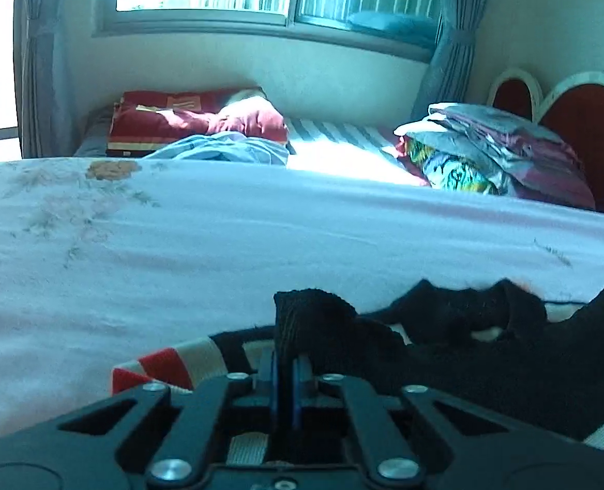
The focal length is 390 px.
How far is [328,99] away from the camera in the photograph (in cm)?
176.6

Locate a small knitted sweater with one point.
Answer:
(492, 361)

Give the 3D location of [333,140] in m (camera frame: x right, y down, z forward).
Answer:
(0.130, -0.425, 1.526)

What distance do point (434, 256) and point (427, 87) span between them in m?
1.718

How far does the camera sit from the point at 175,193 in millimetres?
361

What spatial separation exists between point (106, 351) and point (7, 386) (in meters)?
0.066

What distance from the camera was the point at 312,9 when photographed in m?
1.637

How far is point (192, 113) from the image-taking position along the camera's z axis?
1.347 metres

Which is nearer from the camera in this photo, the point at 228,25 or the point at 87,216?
the point at 87,216

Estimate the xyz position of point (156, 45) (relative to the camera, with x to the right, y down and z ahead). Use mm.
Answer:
(-620, -886, 1438)

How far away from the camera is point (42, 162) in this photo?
0.368m

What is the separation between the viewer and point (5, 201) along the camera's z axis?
11.49 inches

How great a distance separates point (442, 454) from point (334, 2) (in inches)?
79.66

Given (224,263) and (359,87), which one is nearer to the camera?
(224,263)

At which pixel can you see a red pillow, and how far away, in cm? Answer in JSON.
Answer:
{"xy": [197, 120], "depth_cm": 125.6}

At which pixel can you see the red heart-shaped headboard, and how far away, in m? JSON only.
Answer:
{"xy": [600, 124], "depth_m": 1.181}

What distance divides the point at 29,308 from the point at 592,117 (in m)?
1.834

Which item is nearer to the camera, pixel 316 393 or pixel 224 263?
pixel 316 393

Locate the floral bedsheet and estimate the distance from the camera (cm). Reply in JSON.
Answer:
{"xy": [139, 269], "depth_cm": 26.0}

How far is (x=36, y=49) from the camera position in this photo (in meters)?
1.165

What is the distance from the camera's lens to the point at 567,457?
0.052m
